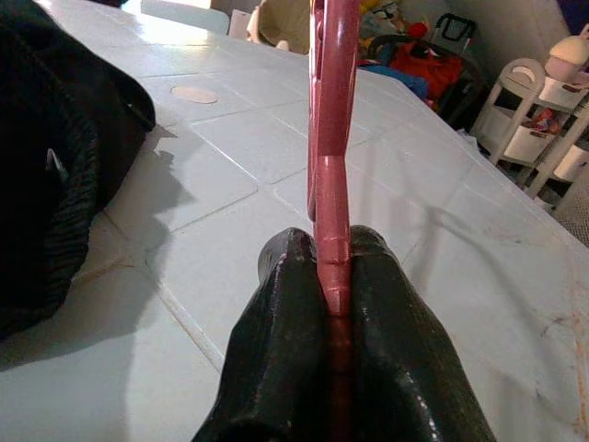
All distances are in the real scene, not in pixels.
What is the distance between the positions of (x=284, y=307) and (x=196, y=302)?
0.112 meters

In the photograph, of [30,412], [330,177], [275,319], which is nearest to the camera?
[275,319]

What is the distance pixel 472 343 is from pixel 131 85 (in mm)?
268

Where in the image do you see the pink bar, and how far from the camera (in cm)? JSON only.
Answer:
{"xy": [331, 138], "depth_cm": 8.2}

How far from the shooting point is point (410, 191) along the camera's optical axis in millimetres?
332

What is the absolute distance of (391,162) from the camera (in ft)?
1.238

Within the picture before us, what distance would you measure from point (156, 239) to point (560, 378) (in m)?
0.219

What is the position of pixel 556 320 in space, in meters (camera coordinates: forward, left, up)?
(0.230, -0.164, -0.066)

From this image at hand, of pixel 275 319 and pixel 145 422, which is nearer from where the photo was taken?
pixel 275 319

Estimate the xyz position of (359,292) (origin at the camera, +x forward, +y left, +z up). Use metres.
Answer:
(0.067, -0.012, -0.014)

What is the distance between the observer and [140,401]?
12.3 cm

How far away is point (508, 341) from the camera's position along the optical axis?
0.663 feet

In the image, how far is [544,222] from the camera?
1.193 feet

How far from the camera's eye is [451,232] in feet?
0.942

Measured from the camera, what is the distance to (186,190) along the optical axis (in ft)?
0.767

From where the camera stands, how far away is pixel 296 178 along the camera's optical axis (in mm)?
288

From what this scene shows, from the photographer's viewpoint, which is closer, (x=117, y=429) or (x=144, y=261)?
(x=117, y=429)

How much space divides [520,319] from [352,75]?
210 mm
